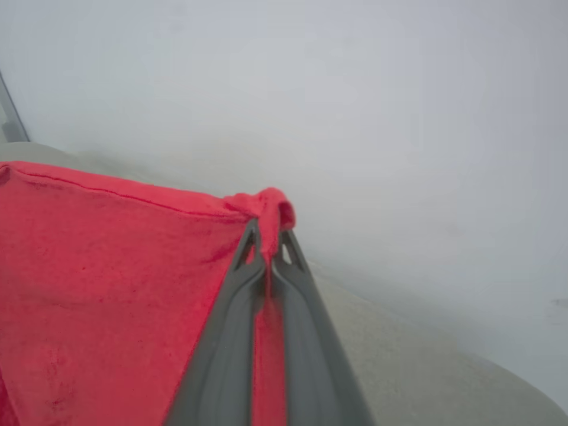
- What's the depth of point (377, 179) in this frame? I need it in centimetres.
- 48.5 centimetres
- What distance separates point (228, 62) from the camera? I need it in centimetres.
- 48.0 centimetres
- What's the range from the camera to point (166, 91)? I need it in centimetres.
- 56.8 centimetres
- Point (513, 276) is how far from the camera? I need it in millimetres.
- 476 millimetres
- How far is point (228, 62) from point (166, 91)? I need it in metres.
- 0.170 metres
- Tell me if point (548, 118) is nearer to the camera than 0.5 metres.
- yes
